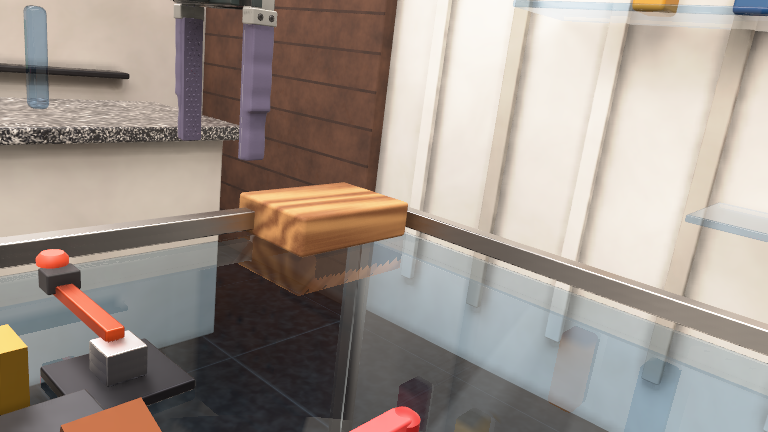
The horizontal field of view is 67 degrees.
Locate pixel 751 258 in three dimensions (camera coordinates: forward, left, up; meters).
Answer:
(1.680, -1.054, -0.122)

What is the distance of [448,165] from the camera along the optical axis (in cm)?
235.7

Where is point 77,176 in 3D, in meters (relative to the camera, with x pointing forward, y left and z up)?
(1.819, 0.952, 0.123)

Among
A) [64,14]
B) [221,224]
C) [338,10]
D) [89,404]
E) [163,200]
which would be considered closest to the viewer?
[89,404]

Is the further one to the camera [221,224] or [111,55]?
[111,55]

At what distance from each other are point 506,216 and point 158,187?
49.53 inches

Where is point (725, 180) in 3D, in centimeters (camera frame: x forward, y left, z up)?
(170.1, -99.2, 10.3)

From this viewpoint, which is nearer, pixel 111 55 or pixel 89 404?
pixel 89 404

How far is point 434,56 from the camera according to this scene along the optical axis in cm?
229.9

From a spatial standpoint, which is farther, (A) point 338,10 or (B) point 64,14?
(B) point 64,14

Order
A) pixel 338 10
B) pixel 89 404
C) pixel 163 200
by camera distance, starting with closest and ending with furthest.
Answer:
pixel 89 404
pixel 163 200
pixel 338 10

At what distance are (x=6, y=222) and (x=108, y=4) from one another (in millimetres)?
1601

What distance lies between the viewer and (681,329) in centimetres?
183.0

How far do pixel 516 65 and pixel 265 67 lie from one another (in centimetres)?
178.3

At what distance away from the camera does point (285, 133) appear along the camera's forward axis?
2916 millimetres

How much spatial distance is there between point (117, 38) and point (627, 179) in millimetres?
2503

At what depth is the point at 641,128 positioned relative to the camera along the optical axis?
1.842 meters

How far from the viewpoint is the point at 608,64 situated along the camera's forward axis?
185.3 centimetres

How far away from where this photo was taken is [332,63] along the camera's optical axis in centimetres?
263.6

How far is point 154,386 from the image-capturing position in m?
0.474

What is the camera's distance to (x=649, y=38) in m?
1.796

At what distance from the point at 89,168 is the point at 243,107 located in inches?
64.27

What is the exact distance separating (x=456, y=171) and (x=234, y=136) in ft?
2.835
